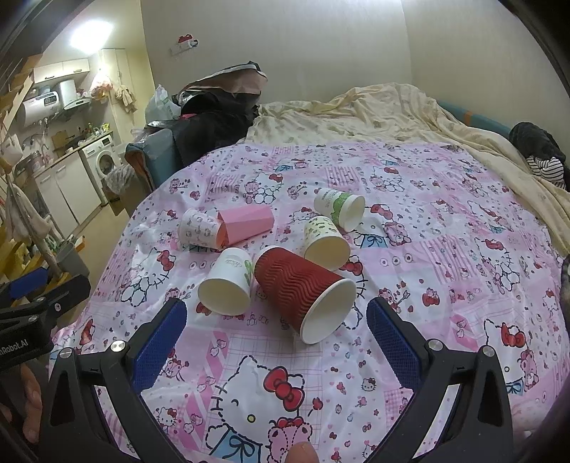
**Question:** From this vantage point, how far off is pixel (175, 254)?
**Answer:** around 39.9 cm

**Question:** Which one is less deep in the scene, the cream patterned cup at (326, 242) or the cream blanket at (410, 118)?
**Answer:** the cream patterned cup

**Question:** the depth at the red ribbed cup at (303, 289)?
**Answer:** around 22.3 cm

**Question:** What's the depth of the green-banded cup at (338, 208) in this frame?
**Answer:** around 37.6 cm

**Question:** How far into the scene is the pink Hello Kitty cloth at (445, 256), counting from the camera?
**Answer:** around 28.8 cm

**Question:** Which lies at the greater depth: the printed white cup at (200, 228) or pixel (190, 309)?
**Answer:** the printed white cup at (200, 228)

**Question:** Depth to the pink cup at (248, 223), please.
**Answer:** around 39.5 cm

